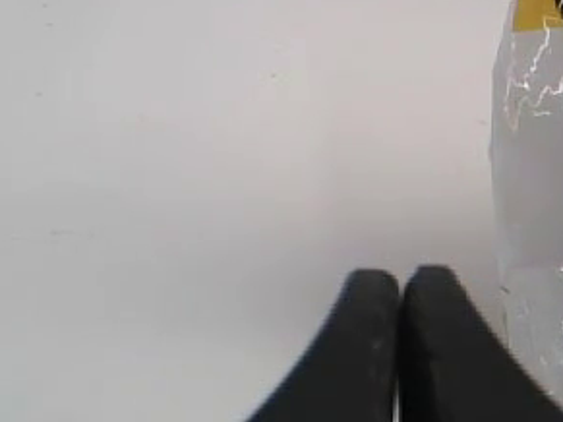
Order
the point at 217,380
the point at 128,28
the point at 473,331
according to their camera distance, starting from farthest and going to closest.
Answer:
the point at 128,28
the point at 217,380
the point at 473,331

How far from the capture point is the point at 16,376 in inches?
14.29

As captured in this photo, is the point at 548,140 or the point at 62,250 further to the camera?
the point at 62,250

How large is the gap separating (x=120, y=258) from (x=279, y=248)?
65mm

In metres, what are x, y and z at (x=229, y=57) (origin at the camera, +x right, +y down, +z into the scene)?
(-0.030, -0.088, 0.543)

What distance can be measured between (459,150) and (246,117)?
111 millimetres

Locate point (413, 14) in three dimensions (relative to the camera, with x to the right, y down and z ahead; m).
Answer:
(0.082, -0.123, 0.587)

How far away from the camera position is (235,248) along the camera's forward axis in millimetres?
412

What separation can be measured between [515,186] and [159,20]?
353 mm

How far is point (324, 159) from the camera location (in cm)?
46.2

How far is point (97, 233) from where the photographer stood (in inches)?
16.65

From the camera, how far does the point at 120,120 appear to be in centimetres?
49.2

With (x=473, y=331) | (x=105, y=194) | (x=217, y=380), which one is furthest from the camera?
(x=105, y=194)

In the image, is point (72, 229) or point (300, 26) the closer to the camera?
point (72, 229)

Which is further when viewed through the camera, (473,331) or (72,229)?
(72,229)

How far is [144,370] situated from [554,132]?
0.18m

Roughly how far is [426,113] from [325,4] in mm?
140

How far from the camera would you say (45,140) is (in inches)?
18.86

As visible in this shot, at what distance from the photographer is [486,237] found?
1.358 ft

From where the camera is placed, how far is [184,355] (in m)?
0.37

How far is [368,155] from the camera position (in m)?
0.47

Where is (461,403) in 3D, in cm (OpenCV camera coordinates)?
(1.6, 1.7, 8.5)

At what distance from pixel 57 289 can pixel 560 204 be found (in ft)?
0.70
